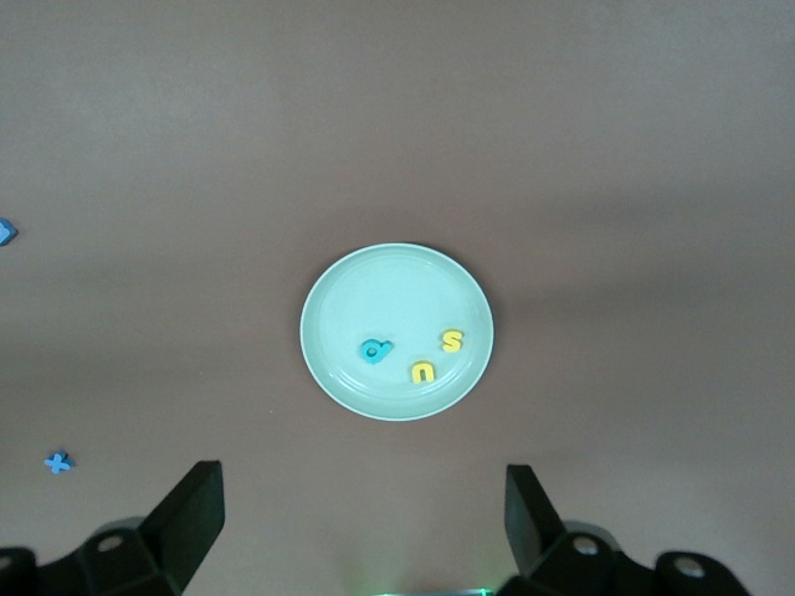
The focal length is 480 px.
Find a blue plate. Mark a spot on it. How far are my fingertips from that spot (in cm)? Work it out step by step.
Where the fingertips would meet: pixel (368, 474), depth ≈ 16.4 cm
Blue plate: pixel (395, 319), depth ≈ 51.0 cm
Ahead = object depth - fingertip depth = 51.0 - 16.4 = 34.6 cm
Right of the fingertips ≈ 0.6 cm
Down from the fingertips ≈ -3.9 cm
Straight-line distance = √(ahead² + right² + down²) = √(34.6² + 0.6² + (-3.9)²) = 34.8 cm
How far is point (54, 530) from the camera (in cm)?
61.8
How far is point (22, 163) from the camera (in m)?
0.465
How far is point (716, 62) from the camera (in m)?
0.427
